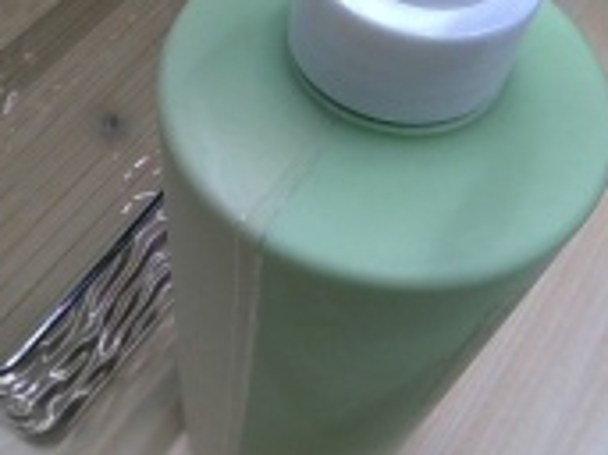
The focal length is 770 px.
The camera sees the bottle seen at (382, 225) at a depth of 12 cm.
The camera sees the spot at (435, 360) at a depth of 15 cm.
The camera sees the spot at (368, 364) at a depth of 14 cm.
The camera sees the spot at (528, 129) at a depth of 13 cm.
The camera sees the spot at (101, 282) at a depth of 23 cm.
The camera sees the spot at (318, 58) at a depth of 12 cm.
